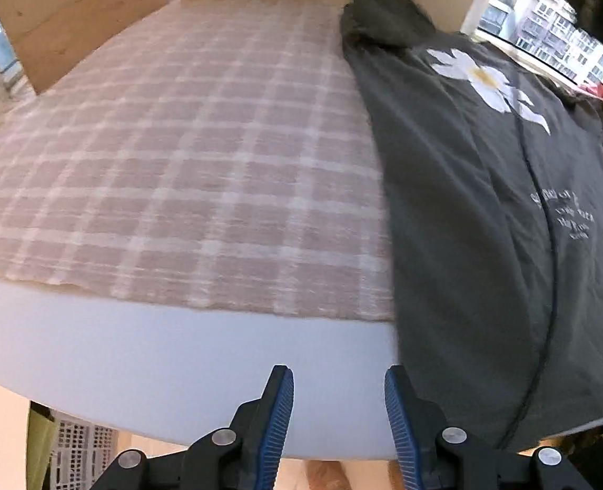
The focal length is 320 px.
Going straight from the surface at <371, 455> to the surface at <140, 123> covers 28.7 centimeters.
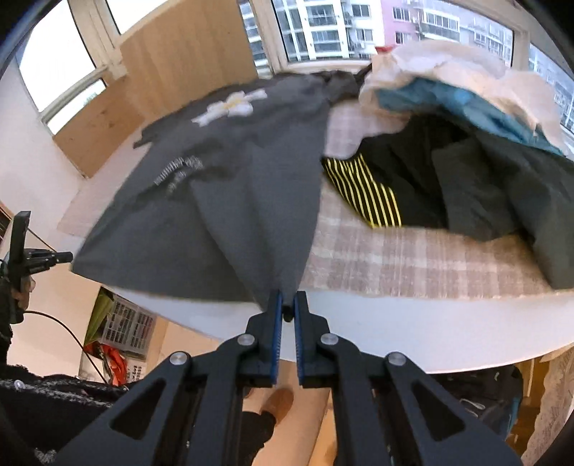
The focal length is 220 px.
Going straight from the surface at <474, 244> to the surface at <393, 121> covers 26.4 centimeters.
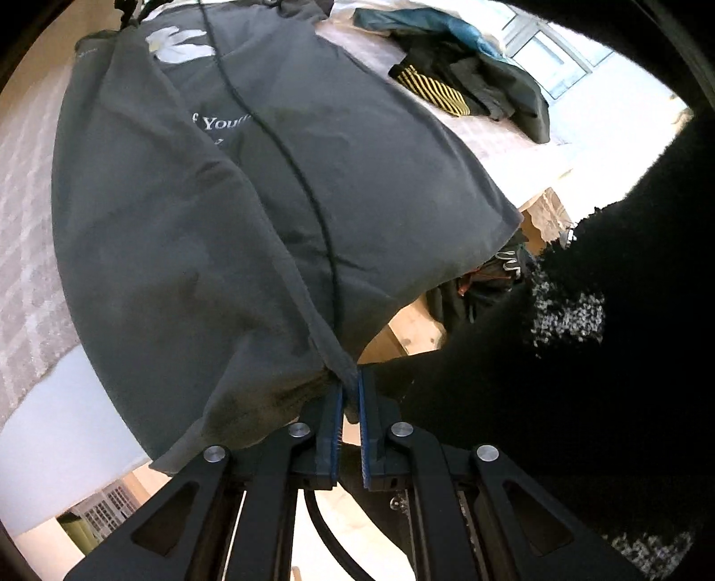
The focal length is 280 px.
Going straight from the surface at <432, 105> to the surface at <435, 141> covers 10.3 centimeters.
